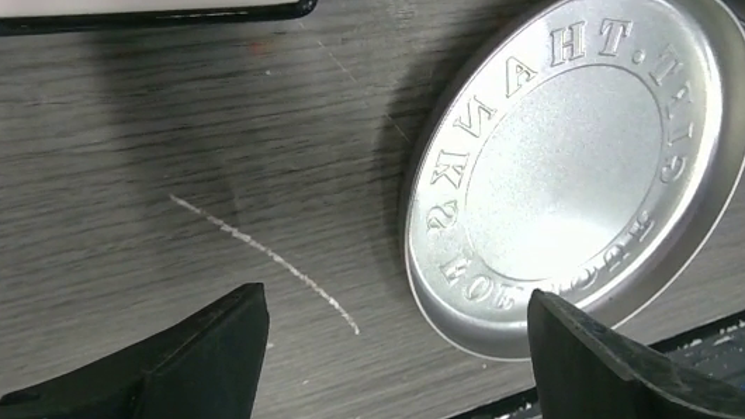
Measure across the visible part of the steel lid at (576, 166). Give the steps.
Actual size ~ 14.0 cm
Edge pixels: (426, 317), (730, 13)
Size in pixels = sqrt((730 - 426)**2 + (317 - 13)**2) = 430 px
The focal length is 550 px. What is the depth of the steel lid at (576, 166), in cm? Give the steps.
Distance = focal length * actual size / size in pixels = 550 * 14.0 / 430 = 17.9 cm
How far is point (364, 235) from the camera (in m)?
0.172
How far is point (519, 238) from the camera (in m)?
0.197
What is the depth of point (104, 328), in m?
0.153
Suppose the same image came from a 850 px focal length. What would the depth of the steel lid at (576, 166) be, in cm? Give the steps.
Distance = focal length * actual size / size in pixels = 850 * 14.0 / 430 = 27.7 cm
